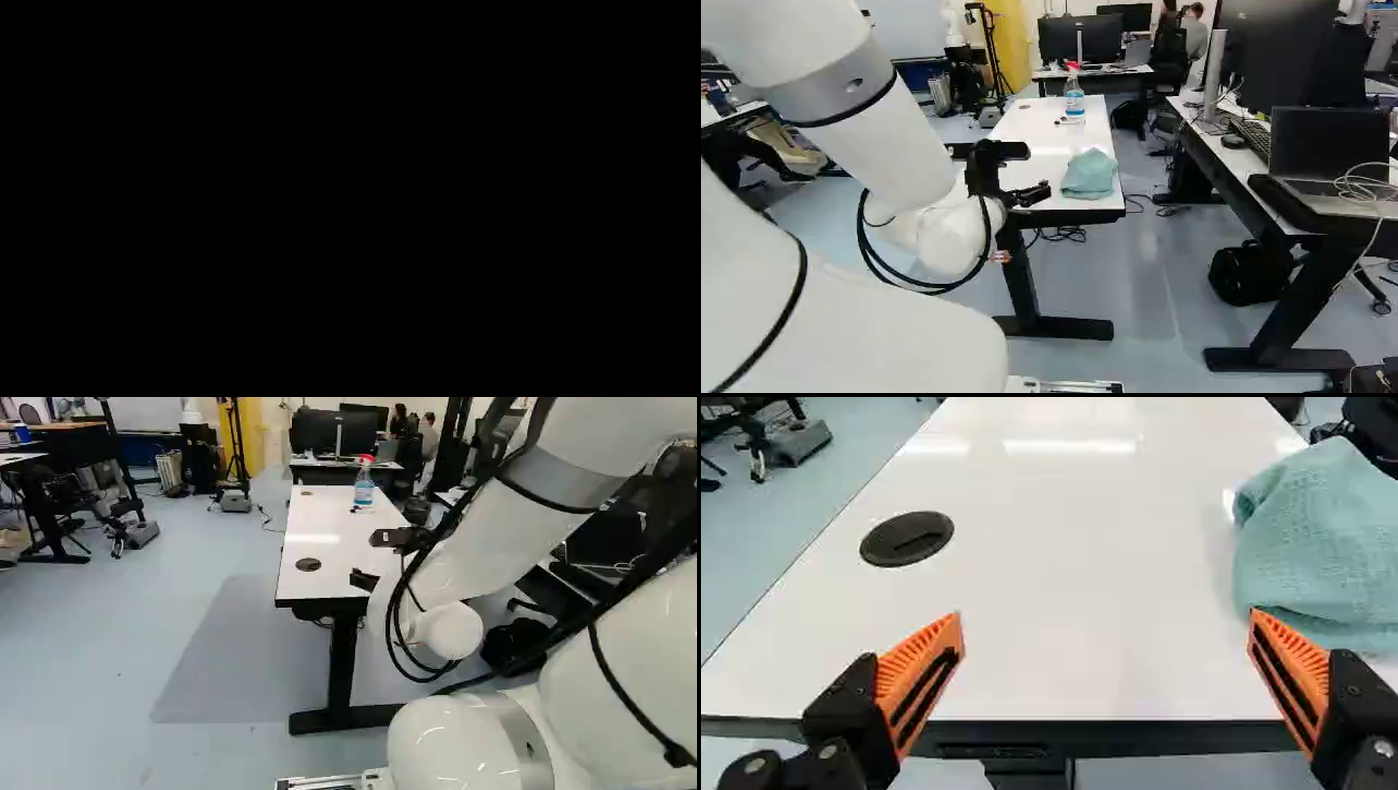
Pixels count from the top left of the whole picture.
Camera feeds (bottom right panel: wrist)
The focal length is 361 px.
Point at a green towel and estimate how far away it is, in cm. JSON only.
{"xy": [1341, 545], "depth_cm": 26.9}
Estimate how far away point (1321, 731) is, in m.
0.117
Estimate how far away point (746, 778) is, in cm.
9.6
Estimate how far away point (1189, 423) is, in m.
0.586
